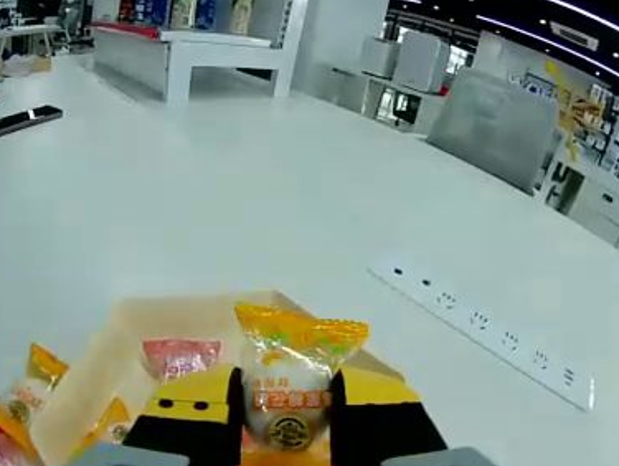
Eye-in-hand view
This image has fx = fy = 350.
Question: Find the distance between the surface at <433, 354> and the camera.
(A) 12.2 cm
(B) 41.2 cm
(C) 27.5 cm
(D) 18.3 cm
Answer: (C)

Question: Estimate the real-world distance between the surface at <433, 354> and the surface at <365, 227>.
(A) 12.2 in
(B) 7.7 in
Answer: (B)

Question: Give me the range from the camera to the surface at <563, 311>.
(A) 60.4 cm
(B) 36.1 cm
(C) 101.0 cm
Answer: (B)

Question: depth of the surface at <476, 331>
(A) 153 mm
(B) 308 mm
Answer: (B)

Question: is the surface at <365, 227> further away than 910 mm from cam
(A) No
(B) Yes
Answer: (A)

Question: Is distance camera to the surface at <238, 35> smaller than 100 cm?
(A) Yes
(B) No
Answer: (A)

